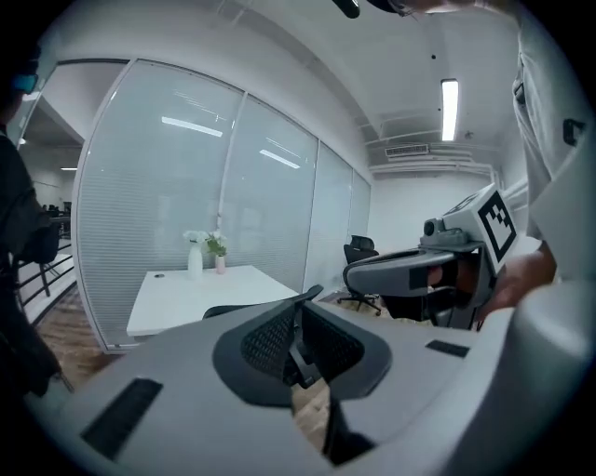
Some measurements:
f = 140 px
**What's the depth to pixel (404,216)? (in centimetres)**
266.3 centimetres or so.

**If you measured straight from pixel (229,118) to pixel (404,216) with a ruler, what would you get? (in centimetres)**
That's roughly 344.3 centimetres.

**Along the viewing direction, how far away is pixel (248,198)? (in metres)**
Roughly 1.123 metres from the viewpoint.

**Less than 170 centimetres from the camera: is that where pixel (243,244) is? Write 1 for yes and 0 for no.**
1

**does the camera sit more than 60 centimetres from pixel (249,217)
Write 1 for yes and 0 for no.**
1

